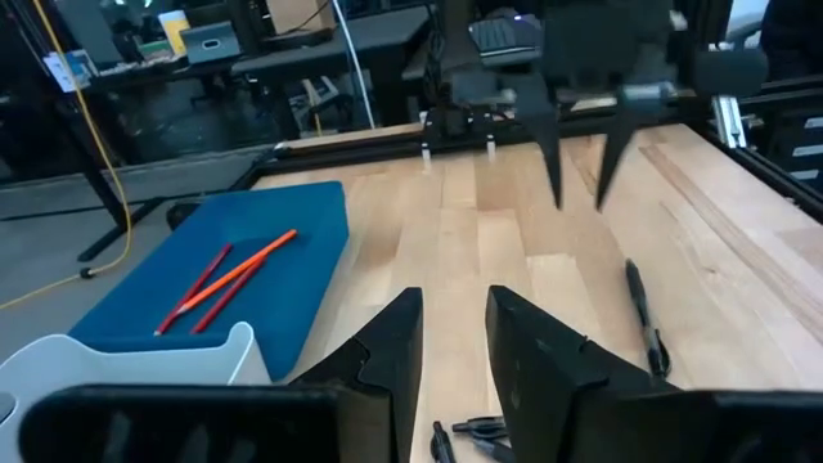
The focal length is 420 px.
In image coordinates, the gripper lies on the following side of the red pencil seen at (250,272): right.
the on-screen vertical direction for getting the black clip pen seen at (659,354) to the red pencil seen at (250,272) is up
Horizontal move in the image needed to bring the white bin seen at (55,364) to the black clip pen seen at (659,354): right.
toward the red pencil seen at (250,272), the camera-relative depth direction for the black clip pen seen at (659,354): farther
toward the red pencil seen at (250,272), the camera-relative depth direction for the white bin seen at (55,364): farther
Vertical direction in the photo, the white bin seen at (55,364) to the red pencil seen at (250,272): up.
